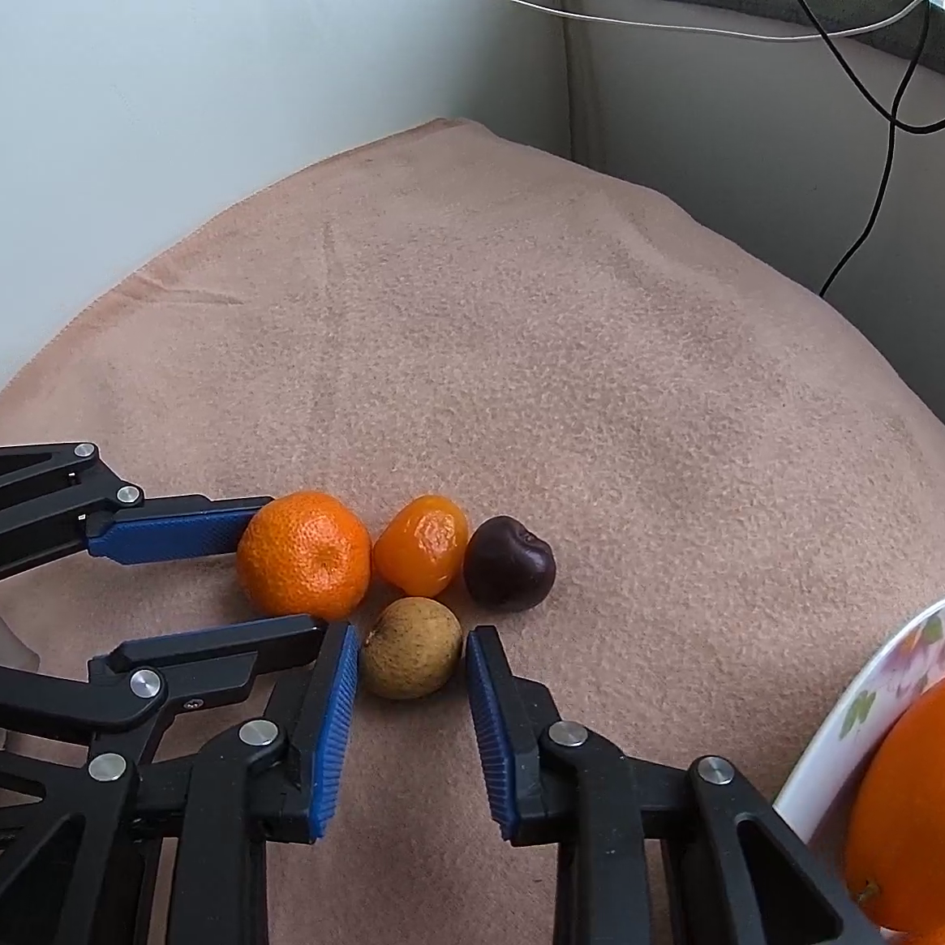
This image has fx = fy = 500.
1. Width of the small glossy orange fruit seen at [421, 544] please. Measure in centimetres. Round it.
2 cm
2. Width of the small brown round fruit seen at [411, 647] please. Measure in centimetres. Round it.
2 cm
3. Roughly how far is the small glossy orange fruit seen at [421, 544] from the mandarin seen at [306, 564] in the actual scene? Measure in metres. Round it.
0.03 m
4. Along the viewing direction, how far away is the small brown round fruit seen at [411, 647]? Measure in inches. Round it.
4 in
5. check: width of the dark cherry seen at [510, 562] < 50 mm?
Yep
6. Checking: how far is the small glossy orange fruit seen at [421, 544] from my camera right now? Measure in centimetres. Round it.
13 cm
